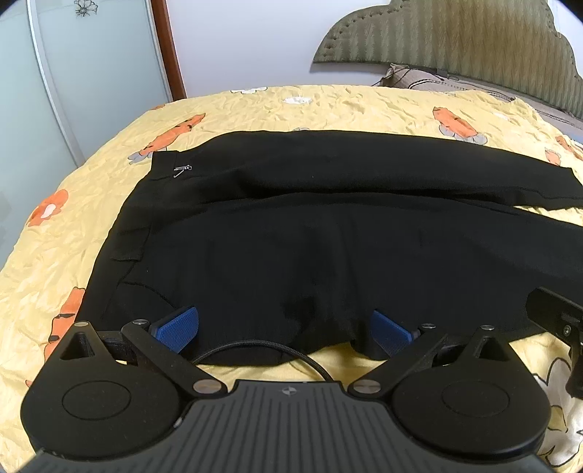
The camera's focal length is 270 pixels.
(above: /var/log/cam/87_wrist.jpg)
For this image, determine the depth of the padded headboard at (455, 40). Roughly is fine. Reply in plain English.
Roughly 34 inches.

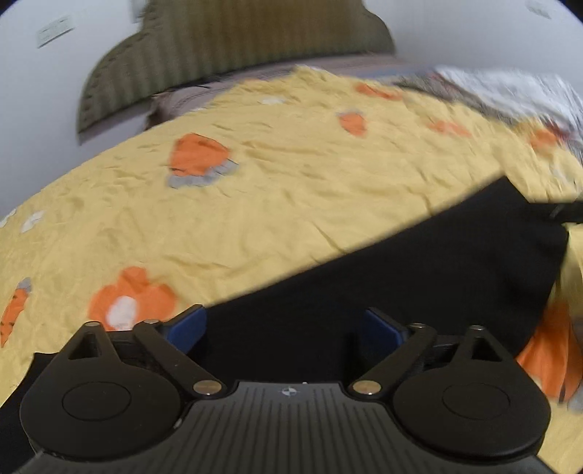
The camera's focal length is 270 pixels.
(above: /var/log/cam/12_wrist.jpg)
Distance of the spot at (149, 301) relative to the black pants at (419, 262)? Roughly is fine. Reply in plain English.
About 9 inches apart.

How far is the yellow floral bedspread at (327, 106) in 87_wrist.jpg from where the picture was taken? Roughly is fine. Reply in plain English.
20 inches or so.

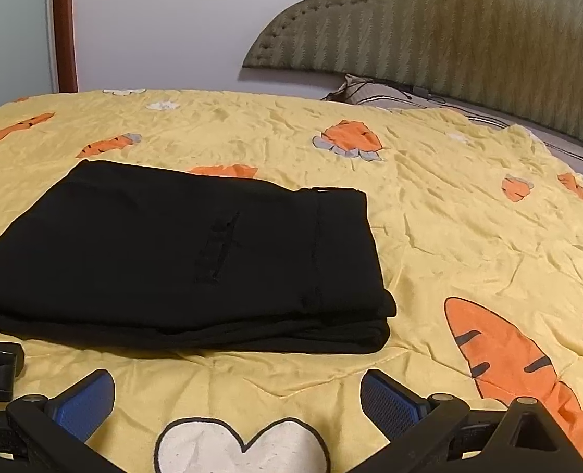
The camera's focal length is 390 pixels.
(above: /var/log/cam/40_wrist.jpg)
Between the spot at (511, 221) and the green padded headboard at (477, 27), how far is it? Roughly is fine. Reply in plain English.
Best guess: 47 inches.

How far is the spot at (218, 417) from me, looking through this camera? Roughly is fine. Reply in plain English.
Looks like 7 inches.

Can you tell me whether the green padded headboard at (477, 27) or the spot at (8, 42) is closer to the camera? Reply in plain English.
Looks like the spot at (8, 42).

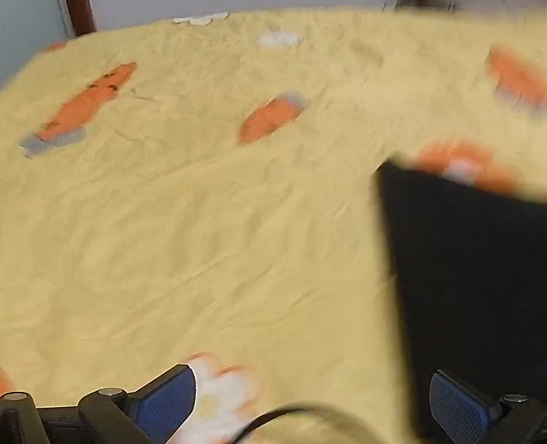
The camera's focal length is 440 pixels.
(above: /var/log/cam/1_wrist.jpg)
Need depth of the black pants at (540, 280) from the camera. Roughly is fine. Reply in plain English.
That's 10 inches.

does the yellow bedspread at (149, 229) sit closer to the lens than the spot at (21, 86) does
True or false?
true

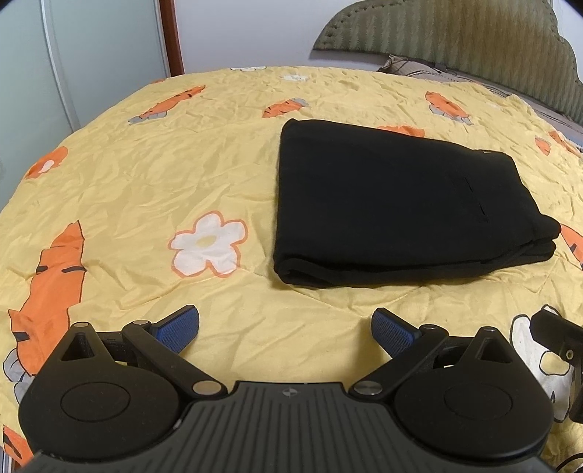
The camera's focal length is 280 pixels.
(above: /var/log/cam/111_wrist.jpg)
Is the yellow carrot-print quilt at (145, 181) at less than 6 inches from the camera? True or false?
false

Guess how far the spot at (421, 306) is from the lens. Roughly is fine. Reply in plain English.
The depth is 6 inches.

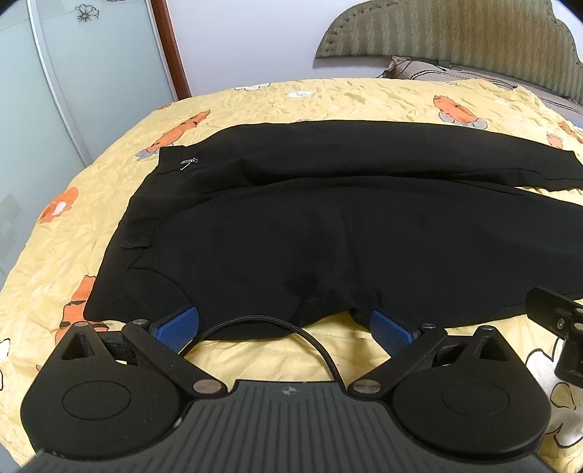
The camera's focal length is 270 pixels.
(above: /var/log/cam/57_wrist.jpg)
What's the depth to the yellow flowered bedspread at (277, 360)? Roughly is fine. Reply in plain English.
Its depth is about 6 inches.

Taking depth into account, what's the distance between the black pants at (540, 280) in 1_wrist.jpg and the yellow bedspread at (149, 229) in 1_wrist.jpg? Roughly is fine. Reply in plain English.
Close to 11 inches.

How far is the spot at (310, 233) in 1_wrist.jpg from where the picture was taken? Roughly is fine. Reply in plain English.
That's 13 inches.

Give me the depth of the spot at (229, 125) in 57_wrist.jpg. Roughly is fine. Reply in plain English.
The spot at (229, 125) in 57_wrist.jpg sits about 18 inches away.

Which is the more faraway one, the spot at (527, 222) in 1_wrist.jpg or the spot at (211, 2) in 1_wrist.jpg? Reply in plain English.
The spot at (211, 2) in 1_wrist.jpg is more distant.

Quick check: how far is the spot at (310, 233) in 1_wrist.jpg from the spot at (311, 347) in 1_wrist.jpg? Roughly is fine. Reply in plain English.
Just about 4 inches.

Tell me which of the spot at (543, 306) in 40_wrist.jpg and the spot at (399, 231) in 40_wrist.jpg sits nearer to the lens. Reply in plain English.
That would be the spot at (543, 306) in 40_wrist.jpg.

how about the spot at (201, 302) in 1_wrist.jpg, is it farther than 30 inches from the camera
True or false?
false

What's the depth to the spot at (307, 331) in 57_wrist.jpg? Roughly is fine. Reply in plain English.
The depth is 7 inches.

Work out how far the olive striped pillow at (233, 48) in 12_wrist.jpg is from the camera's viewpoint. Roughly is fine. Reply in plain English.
Its depth is about 40 inches.

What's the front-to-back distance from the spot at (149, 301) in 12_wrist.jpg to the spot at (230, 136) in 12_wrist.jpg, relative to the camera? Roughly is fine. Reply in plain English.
9 inches, approximately.

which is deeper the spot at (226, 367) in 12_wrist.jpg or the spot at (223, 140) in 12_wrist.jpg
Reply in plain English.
That would be the spot at (223, 140) in 12_wrist.jpg.

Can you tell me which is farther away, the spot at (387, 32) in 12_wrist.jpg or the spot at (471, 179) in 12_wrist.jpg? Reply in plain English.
That's the spot at (387, 32) in 12_wrist.jpg.

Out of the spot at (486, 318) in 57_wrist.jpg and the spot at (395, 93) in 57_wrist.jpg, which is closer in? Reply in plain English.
The closer one is the spot at (486, 318) in 57_wrist.jpg.

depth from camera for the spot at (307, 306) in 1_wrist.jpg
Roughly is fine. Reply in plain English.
11 inches from the camera.

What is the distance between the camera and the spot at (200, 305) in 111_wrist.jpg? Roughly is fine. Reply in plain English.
It's roughly 6 inches from the lens.

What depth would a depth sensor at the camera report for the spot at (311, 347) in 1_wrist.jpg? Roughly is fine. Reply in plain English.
10 inches.

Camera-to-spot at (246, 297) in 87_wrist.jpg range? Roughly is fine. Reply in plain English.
The depth is 8 inches.

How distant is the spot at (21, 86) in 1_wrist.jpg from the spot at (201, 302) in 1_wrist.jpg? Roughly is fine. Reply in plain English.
Just about 22 inches.

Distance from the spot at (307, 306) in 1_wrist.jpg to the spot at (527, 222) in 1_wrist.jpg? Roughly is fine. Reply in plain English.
Close to 7 inches.

